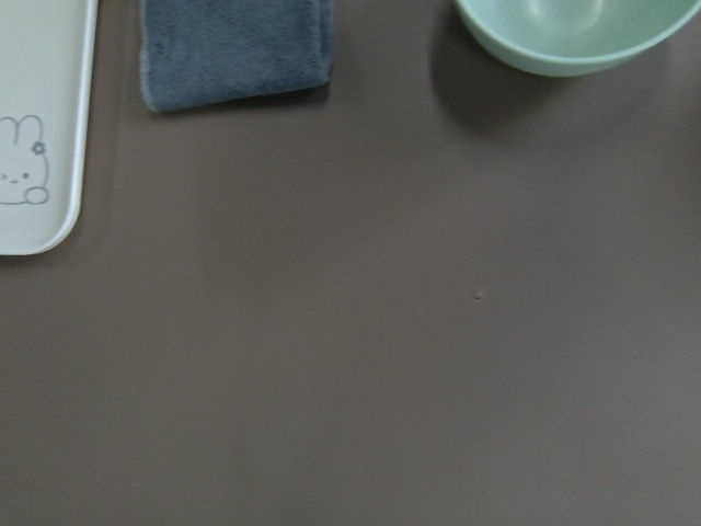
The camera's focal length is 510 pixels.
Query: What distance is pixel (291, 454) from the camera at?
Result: 30.5 cm from the camera.
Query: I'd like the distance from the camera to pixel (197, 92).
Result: I'd say 32.6 cm.
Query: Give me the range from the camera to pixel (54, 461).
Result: It's about 33.3 cm away.
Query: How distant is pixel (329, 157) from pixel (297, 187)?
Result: The distance is about 2.8 cm.
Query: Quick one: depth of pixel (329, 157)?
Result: Roughly 31.8 cm from the viewpoint.
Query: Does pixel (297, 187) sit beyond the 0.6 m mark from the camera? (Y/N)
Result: N.
